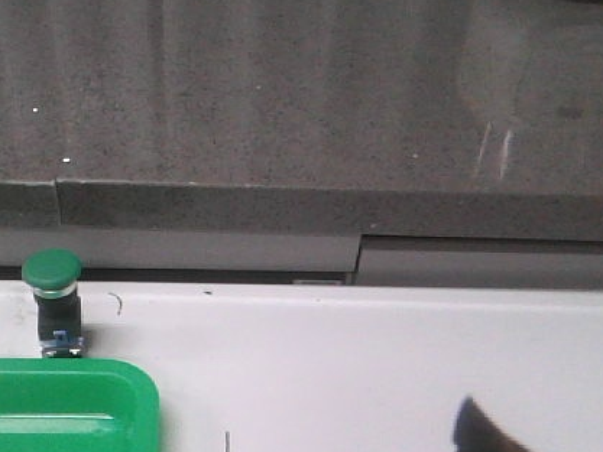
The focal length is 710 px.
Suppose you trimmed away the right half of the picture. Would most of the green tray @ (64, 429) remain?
yes
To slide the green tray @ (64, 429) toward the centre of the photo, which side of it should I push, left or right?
left
